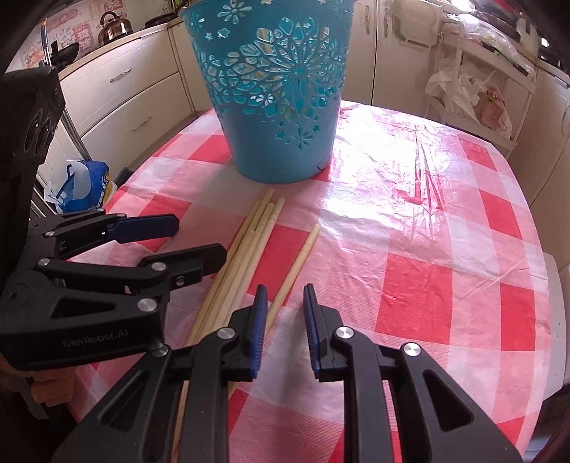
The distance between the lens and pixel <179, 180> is 8.0 in.
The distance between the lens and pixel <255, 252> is 5.9 in.
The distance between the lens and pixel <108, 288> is 2.5 in.
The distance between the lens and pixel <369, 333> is 4.4 in.
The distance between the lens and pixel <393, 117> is 9.9 in.
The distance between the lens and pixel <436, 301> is 4.6 in.
